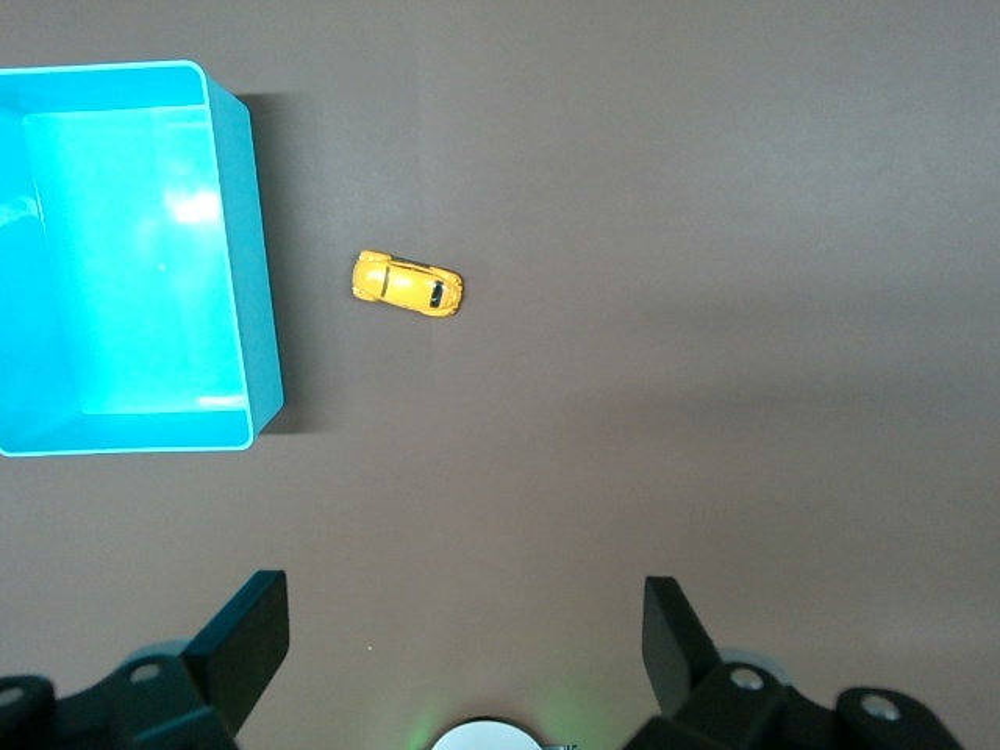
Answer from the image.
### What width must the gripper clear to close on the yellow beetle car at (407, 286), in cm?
About 4.4 cm

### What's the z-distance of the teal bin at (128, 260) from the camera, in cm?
About 59.8 cm

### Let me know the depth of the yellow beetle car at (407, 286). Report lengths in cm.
About 56.9 cm

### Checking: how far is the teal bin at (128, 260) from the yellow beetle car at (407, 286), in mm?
About 286 mm

